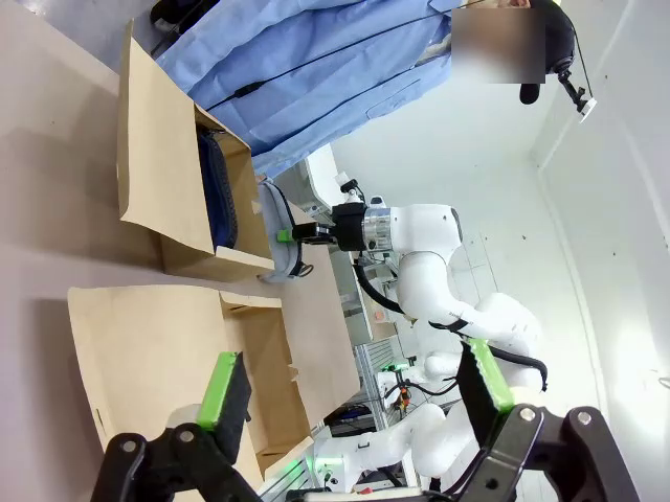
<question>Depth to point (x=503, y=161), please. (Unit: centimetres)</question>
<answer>355.8 centimetres</answer>
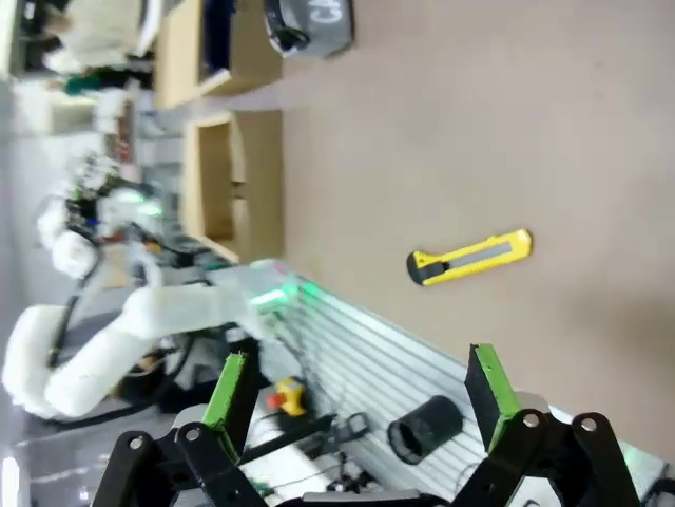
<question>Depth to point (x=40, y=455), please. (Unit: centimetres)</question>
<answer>230.1 centimetres</answer>
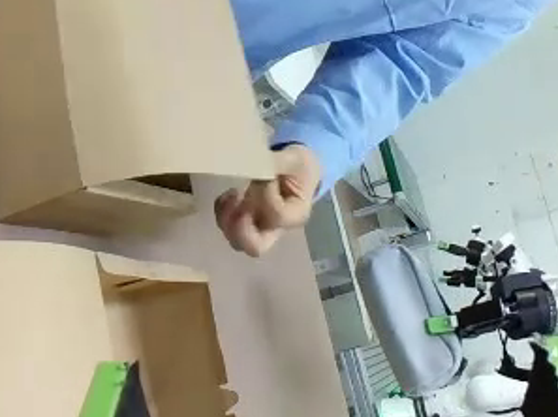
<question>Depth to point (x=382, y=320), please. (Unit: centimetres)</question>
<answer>88.9 centimetres</answer>
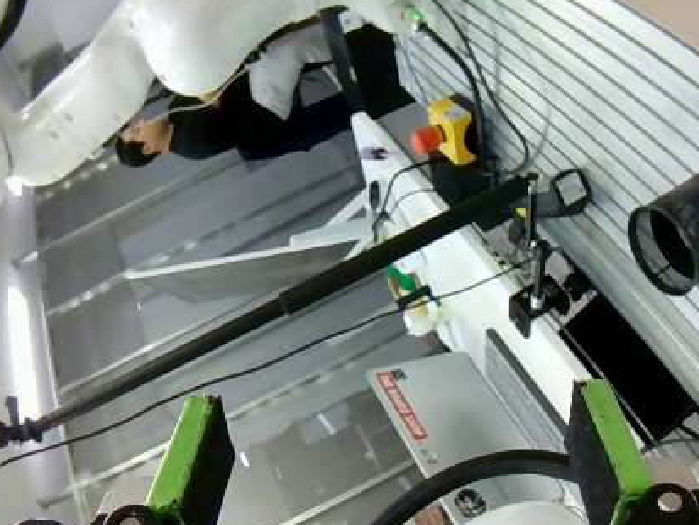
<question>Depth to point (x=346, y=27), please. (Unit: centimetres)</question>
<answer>214.2 centimetres</answer>
